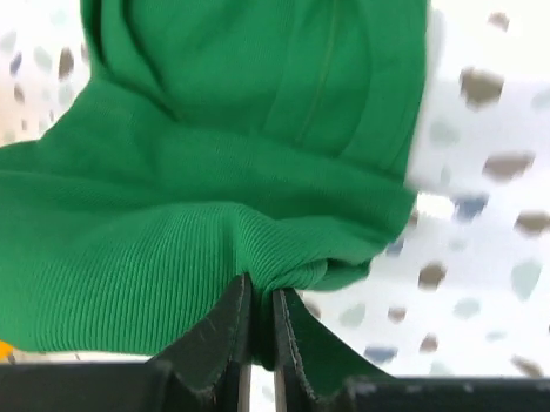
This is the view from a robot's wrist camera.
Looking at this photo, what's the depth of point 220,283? Somewhere near 144 millimeters.
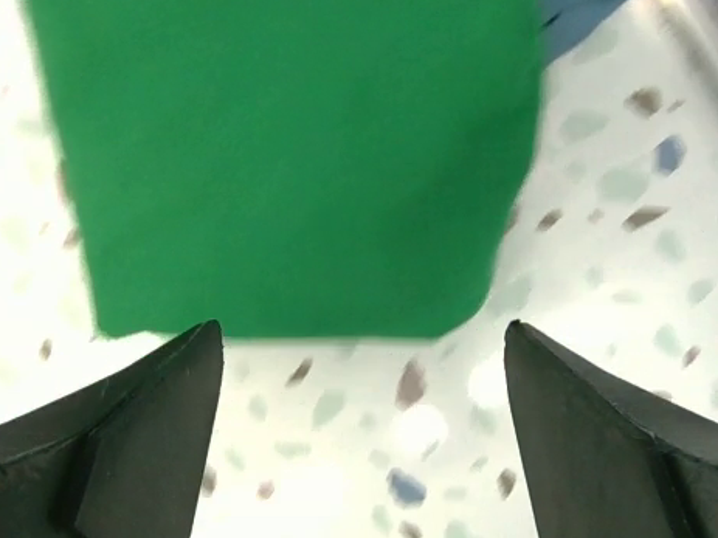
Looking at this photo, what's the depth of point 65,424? Somewhere near 86 millimeters.
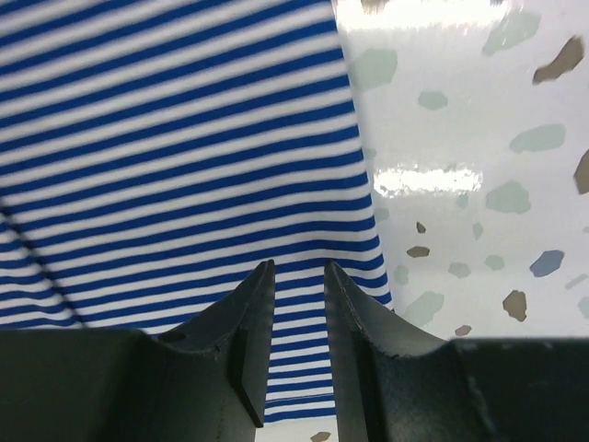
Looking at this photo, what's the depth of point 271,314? Somewhere near 132 millimeters.
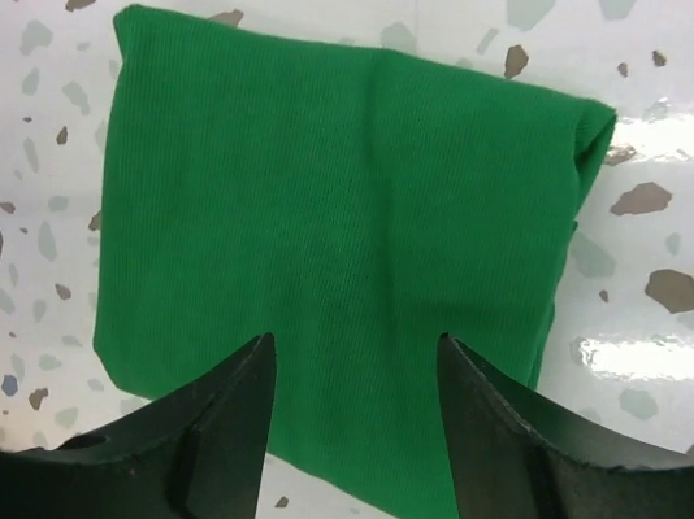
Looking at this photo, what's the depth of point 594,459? Somewhere near 63 millimeters.
